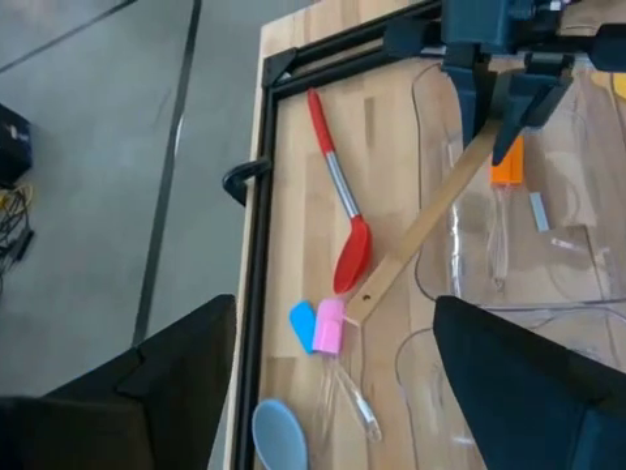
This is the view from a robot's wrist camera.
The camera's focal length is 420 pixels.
nearer the camera? the surface at (471,209) or the wooden utensil located at (432,223)
The wooden utensil located at (432,223).

Tell which is farther away: the surface at (351,118) or the surface at (282,438).
The surface at (351,118).

Along the viewing direction, how far away is the surface at (496,265), in mm?
About 438 millimeters.

